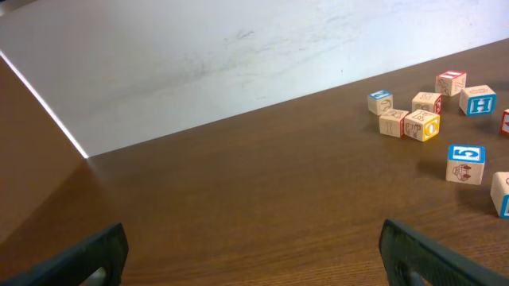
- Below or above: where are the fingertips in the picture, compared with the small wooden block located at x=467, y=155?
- Below
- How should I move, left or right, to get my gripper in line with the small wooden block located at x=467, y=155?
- Right
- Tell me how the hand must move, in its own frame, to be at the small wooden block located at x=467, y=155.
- Right: 9.0 inches, then down: 2.4 inches, then forward: 6.8 inches
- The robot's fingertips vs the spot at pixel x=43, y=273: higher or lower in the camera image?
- Higher
